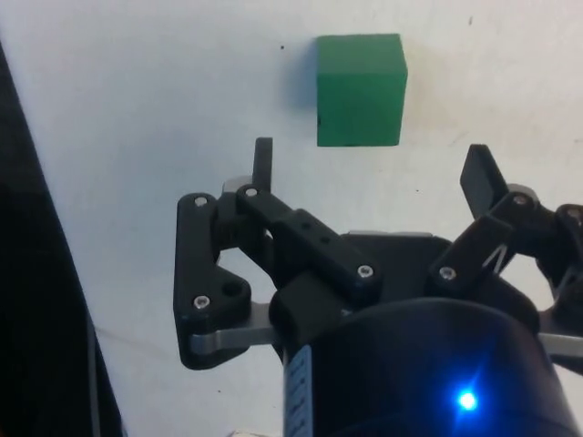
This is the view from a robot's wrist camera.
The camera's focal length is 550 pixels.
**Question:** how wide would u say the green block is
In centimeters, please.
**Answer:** roughly 4.9 cm

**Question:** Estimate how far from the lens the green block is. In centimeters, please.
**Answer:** Roughly 30.9 cm from the viewpoint.

